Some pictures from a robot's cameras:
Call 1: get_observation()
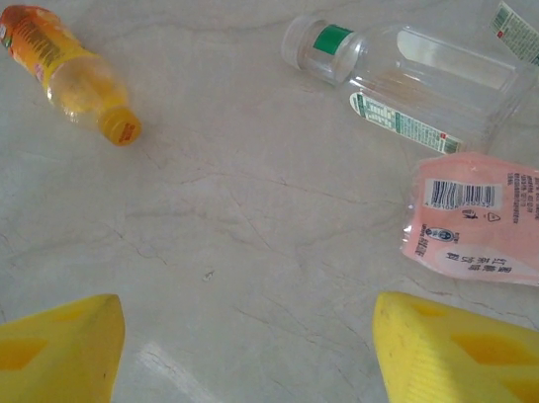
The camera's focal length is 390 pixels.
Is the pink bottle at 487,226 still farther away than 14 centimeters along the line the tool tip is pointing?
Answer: nope
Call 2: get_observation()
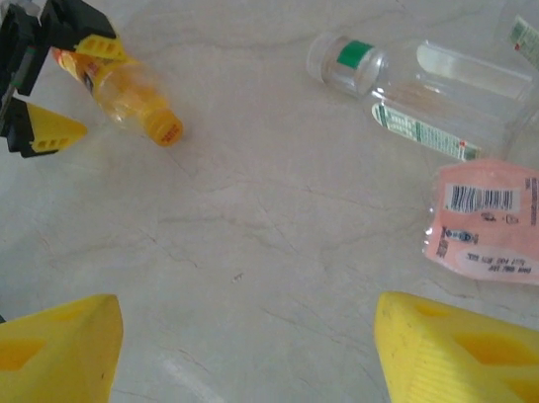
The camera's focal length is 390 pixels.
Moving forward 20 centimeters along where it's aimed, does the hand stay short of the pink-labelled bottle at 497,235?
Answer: nope
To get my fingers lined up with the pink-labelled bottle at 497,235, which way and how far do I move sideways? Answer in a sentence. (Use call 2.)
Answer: I'd say 13 centimeters to the right.
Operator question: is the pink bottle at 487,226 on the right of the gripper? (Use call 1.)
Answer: yep
